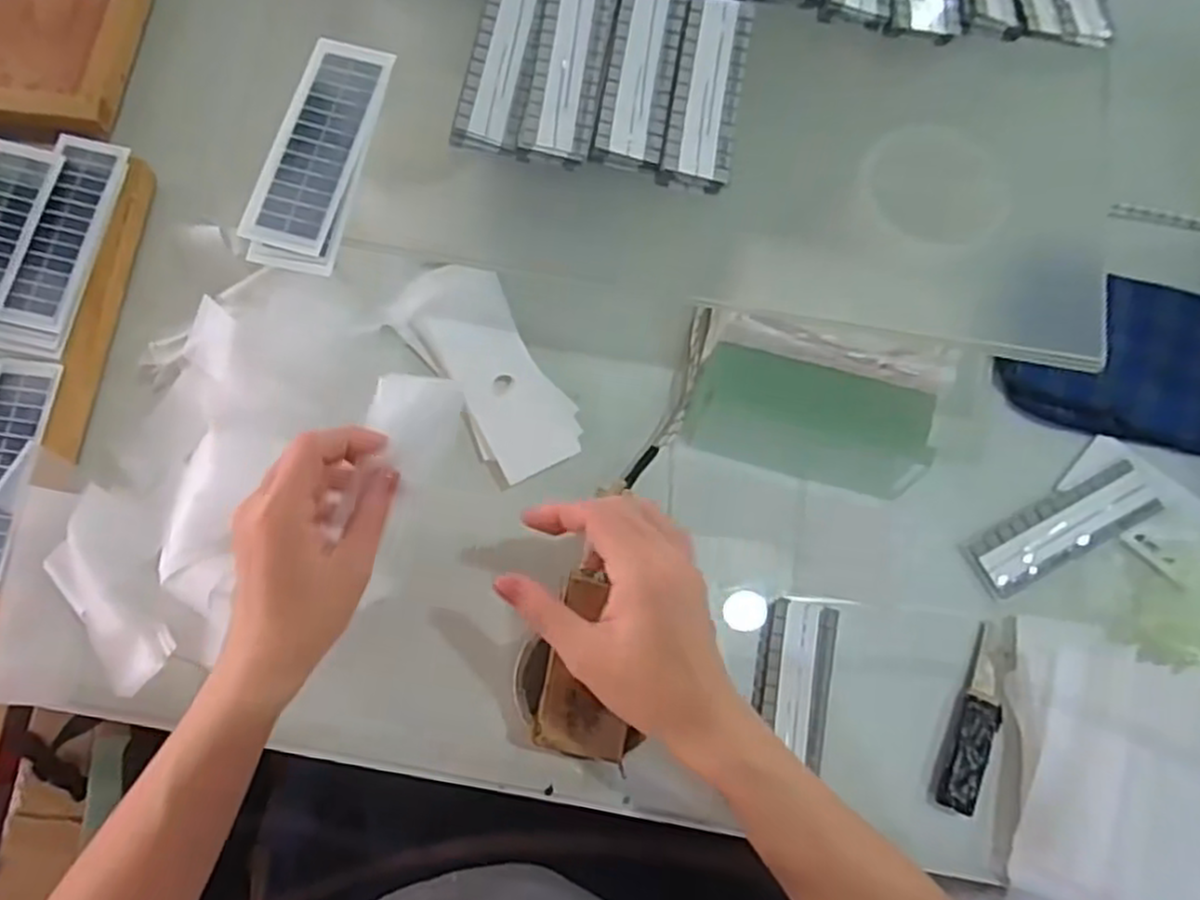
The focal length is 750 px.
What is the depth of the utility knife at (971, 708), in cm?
45.7
